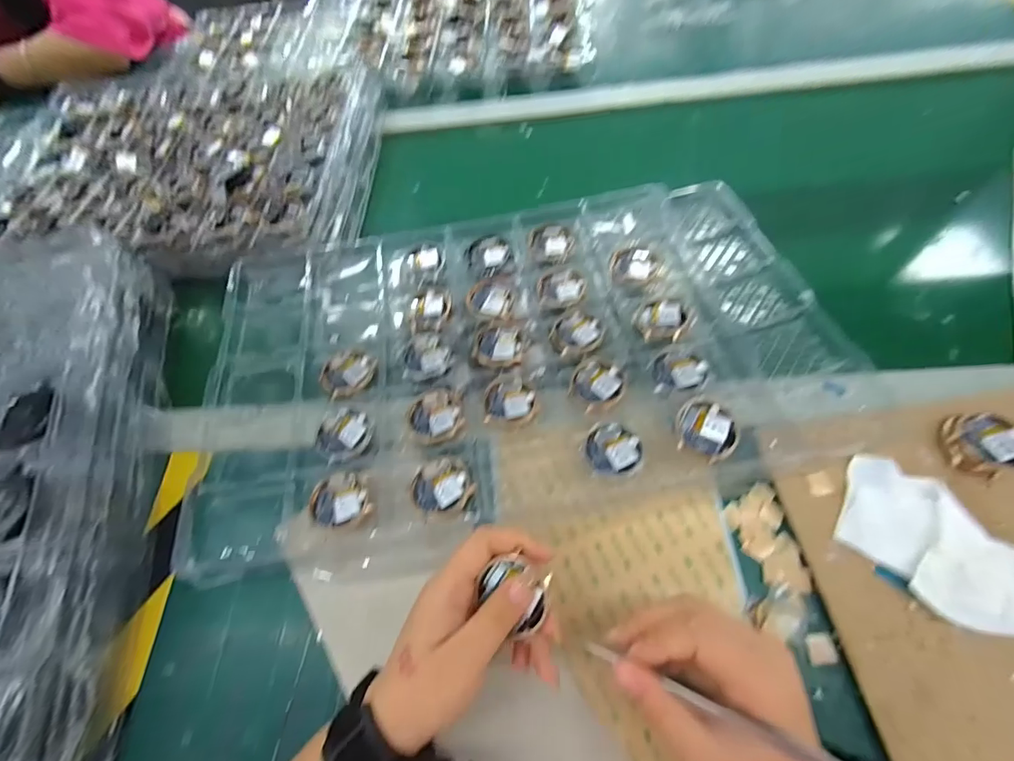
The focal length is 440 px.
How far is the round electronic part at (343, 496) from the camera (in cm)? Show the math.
Edges: (308, 503), (372, 503)
Real size ≈ 4.8 cm
Size in the image = 372 - 308 = 64 px
Depth = focal length * real size / size in the image = 440 * 4.8 / 64 = 33.0 cm
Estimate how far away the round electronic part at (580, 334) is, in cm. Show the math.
Edges: (549, 334), (605, 334)
Real size ≈ 5.0 cm
Size in the image = 605 - 549 = 56 px
Depth = focal length * real size / size in the image = 440 * 5.0 / 56 = 39.3 cm
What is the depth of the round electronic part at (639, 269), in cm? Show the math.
Edges: (610, 266), (663, 266)
Real size ≈ 5.1 cm
Size in the image = 663 - 610 = 53 px
Depth = focal length * real size / size in the image = 440 * 5.1 / 53 = 42.3 cm
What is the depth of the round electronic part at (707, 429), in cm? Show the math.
Edges: (677, 428), (738, 428)
Real size ≈ 4.5 cm
Size in the image = 738 - 677 = 61 px
Depth = focal length * real size / size in the image = 440 * 4.5 / 61 = 32.5 cm
